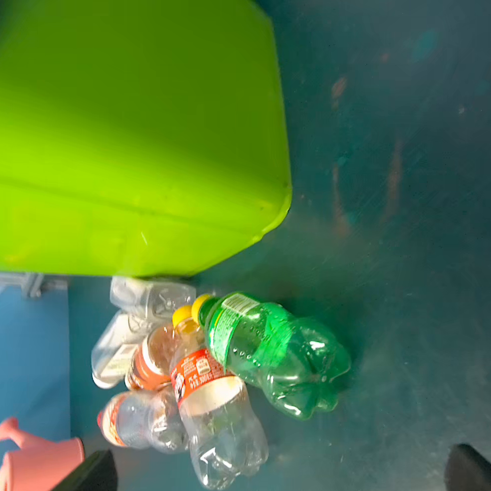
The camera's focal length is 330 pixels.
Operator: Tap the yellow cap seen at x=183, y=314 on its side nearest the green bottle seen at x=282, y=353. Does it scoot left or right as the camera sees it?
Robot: left
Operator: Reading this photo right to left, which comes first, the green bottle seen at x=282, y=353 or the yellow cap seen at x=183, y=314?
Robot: the green bottle
